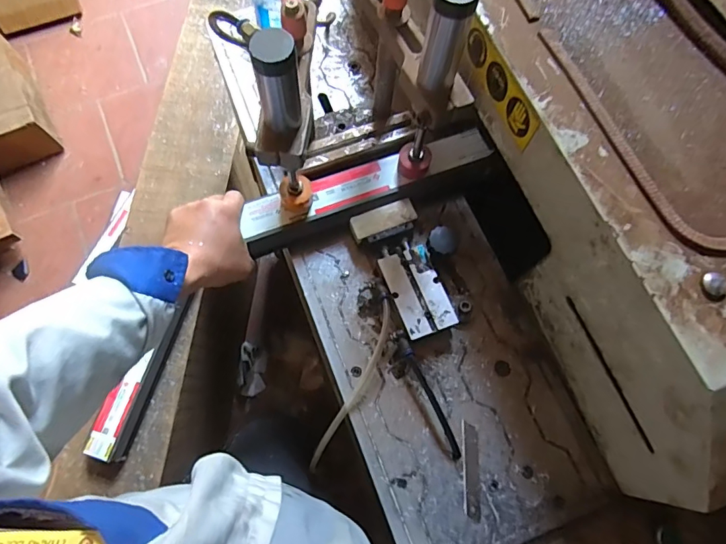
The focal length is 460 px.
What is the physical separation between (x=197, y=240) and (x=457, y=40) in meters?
0.34

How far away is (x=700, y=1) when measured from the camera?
0.50 m

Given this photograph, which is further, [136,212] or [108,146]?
[108,146]

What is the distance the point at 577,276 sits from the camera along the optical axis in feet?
1.56

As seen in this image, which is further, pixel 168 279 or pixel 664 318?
pixel 168 279

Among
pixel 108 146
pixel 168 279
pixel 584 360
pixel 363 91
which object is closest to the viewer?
pixel 168 279

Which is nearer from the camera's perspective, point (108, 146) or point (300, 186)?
point (300, 186)

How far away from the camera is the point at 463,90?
462mm

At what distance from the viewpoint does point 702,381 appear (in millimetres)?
370

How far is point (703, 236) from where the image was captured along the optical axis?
0.41 m

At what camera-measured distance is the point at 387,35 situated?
495 millimetres

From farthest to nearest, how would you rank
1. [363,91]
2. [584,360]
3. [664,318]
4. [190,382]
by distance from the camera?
1. [190,382]
2. [363,91]
3. [584,360]
4. [664,318]

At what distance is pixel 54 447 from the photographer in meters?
0.36

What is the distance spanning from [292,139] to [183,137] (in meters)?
0.73

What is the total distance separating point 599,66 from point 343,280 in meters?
0.37

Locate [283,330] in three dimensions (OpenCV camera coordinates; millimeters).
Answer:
(-280, 204, 1586)

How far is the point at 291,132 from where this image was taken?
17.31 inches

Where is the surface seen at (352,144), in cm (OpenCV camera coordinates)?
(-1.5, -16.8, 60.9)

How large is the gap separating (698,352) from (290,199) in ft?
1.41

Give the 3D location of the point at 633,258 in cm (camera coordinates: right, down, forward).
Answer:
(22.4, -1.2, 39.8)

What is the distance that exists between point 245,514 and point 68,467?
28.19 inches

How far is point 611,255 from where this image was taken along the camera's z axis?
418mm

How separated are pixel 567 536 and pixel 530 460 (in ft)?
0.29
